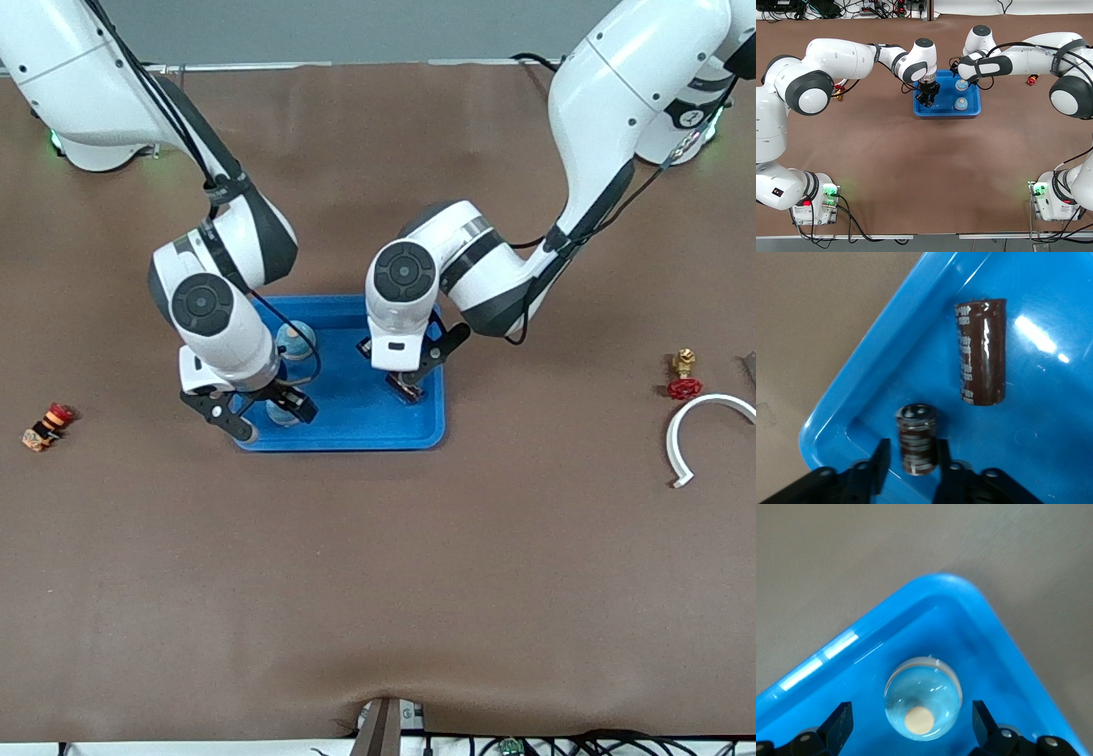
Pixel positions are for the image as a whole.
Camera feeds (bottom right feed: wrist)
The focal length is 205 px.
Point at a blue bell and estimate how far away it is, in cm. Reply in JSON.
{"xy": [923, 698], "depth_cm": 13.8}
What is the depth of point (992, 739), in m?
0.100
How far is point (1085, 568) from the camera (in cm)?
15.7
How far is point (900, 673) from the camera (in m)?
0.154
